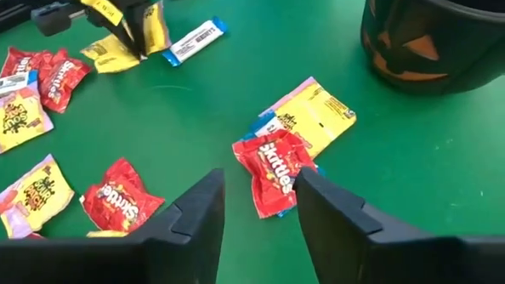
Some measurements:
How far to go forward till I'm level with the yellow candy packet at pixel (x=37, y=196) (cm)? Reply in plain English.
Along the tool axis, the yellow candy packet at pixel (x=37, y=196) sits beyond the tool tip by 18 centimeters.

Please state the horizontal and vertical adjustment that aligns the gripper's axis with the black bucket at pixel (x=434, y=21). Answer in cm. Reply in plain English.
The sideways and vertical offset from the gripper's axis to the black bucket at pixel (x=434, y=21) is 14 centimeters right and 6 centimeters up.

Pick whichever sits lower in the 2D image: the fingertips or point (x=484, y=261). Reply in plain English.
Point (x=484, y=261) is lower in the 2D image.

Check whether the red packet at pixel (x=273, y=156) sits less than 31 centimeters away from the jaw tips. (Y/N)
Y

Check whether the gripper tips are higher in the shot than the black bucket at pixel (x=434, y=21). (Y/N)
N.

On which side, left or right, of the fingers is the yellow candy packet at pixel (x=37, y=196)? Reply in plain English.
Measured against the claw, the yellow candy packet at pixel (x=37, y=196) lies left.

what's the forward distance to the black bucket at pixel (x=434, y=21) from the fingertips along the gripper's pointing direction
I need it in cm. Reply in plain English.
In the pointing direction, the distance still to close between the jaws and the black bucket at pixel (x=434, y=21) is 13 centimeters.

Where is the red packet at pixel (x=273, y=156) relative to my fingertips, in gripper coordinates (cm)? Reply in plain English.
The TCP reaches the red packet at pixel (x=273, y=156) after a tool-frame translation of 3 centimeters right, 7 centimeters down and 16 centimeters forward.

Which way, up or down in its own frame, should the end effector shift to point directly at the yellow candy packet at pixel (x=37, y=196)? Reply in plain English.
For pointing at the yellow candy packet at pixel (x=37, y=196), the required vertical shift in the tool frame is down.

